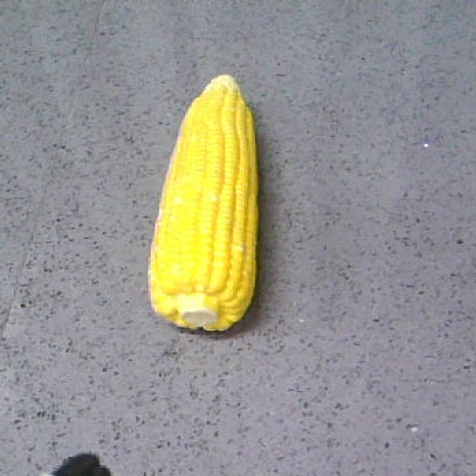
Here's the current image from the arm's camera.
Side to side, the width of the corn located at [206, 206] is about 4.9 centimetres.
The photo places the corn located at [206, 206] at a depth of 33.0 centimetres.
